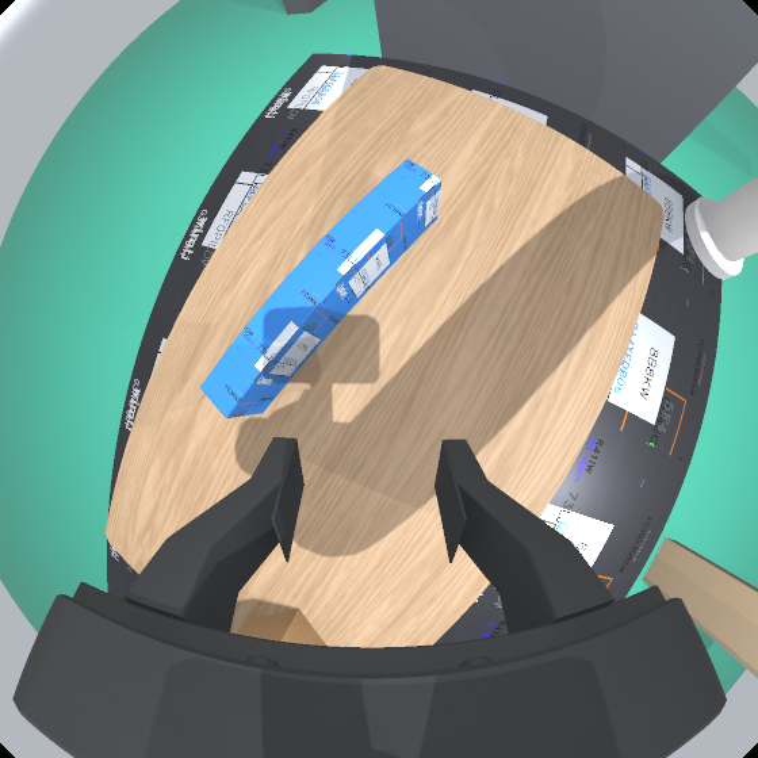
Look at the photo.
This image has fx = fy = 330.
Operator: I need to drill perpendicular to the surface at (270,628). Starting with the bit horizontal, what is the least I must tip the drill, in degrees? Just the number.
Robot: 0
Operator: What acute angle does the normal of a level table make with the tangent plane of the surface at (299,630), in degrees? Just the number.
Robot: 0
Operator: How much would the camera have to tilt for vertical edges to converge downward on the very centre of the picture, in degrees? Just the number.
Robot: 6
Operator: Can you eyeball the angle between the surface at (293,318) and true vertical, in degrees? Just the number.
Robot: 89
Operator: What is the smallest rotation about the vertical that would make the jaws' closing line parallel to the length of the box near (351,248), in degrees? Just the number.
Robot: 49
